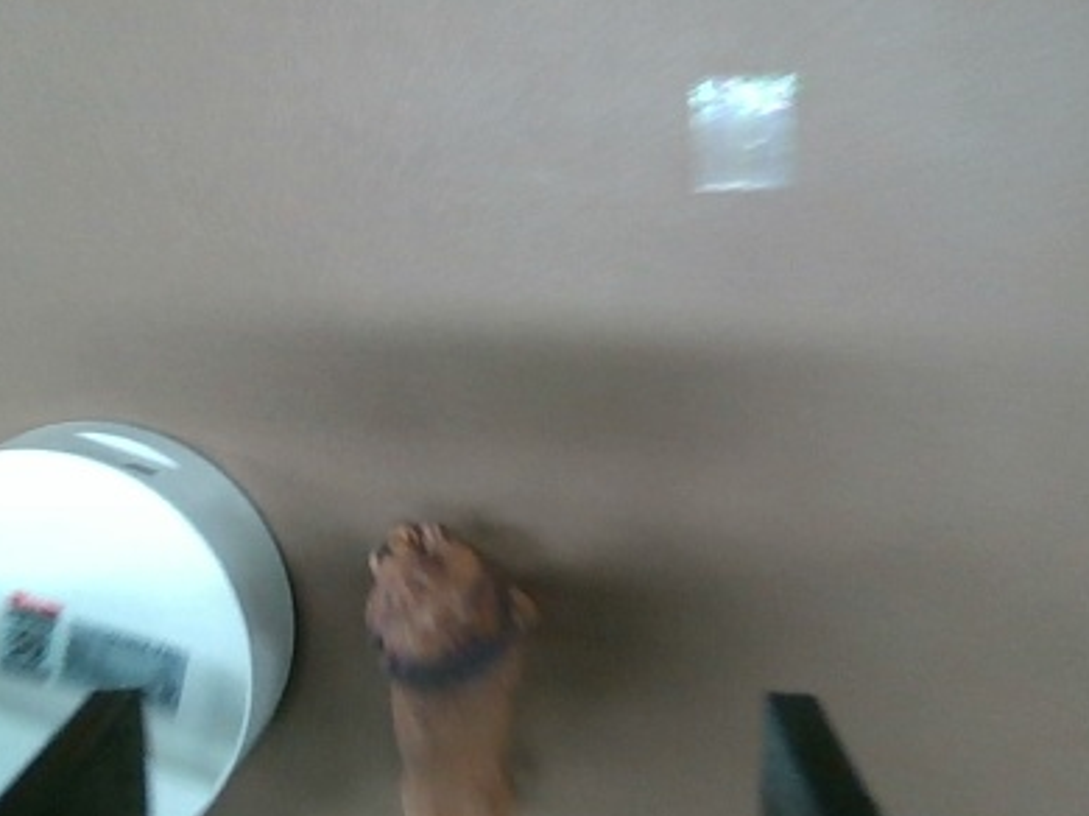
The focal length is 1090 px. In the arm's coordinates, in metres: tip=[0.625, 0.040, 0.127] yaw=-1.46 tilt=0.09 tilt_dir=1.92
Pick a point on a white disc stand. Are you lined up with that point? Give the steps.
White disc stand: pixel (71, 624)
Going straight down, the gripper lands at: (535, 477)
Error right in the image ≈ -0.123 m
Error up in the image ≈ -0.034 m
Image right, in the arm's axes = (cos(yaw), sin(yaw)) = (cos(-1.46), sin(-1.46)) = (0.111, -0.994)
Image up, in the arm's axes = (-sin(yaw), cos(yaw)) = (0.994, 0.111)
Move = error right × image right + error up × image up = -0.123 × (0.111, -0.994) + (-0.034) × (0.994, 0.111) = (-0.047, 0.118) m
New position = tip + move = (0.625, 0.040) + (-0.047, 0.118) = (0.578, 0.158) m
Distance to move = √((-0.047)² + 0.118²) = 0.127 m
Lined up (within 0.02 m)? 0.127 ≥ 0.02, so no
